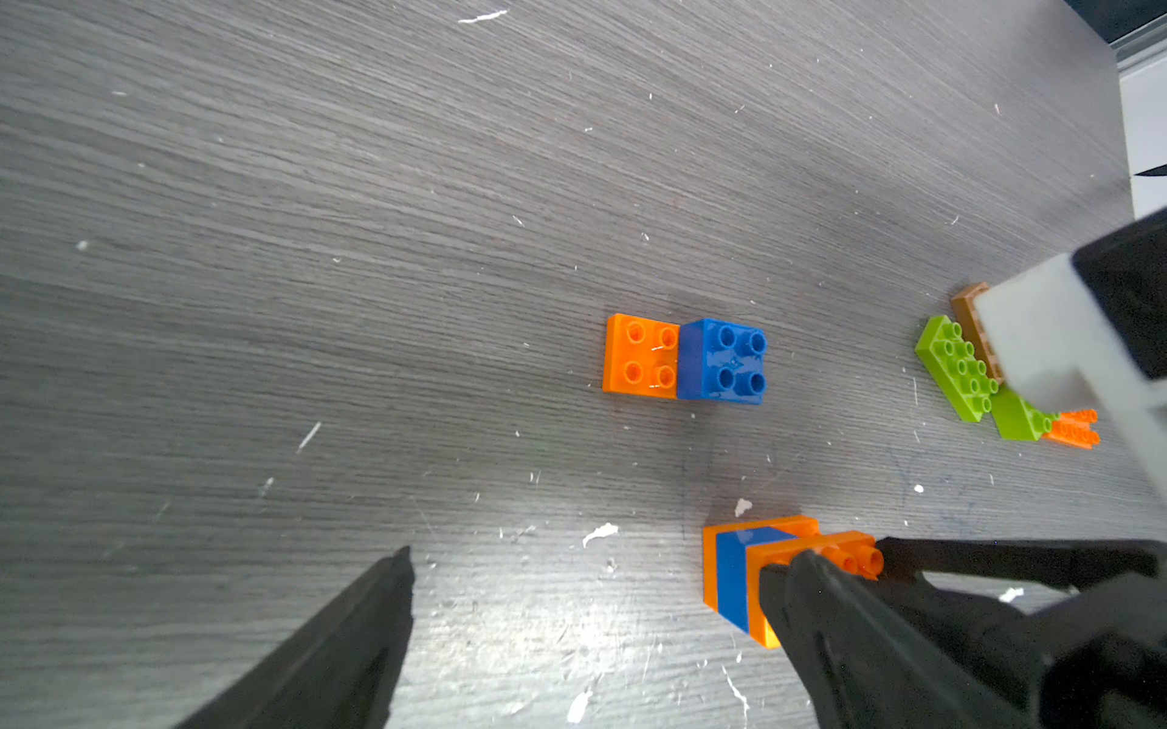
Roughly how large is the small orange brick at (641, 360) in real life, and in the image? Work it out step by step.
Physical size ~ 3.2 cm
Edge pixels: (639, 394), (645, 319)
Size in the image = sqrt((645 - 639)**2 + (394 - 319)**2) = 75 px
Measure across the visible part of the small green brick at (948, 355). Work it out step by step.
Physical size ~ 6.6 cm
Edge pixels: (927, 324), (987, 411)
Size in the image = sqrt((987 - 927)**2 + (411 - 324)**2) = 106 px
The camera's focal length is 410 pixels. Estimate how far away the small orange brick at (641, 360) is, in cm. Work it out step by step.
Distance from the camera = focal length * physical size / size in the image = 410 * 3.2 / 75 = 17.5 cm
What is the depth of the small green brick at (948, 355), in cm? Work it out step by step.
Distance from the camera = focal length * physical size / size in the image = 410 * 6.6 / 106 = 25.5 cm
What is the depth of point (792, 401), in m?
0.22
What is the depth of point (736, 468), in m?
0.20
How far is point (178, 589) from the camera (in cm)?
12.1
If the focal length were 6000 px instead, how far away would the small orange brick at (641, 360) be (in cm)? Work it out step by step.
Distance from the camera = focal length * physical size / size in the image = 6000 * 3.2 / 75 = 256.0 cm
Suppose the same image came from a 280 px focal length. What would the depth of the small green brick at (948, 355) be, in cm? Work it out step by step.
Distance from the camera = focal length * physical size / size in the image = 280 * 6.6 / 106 = 17.4 cm
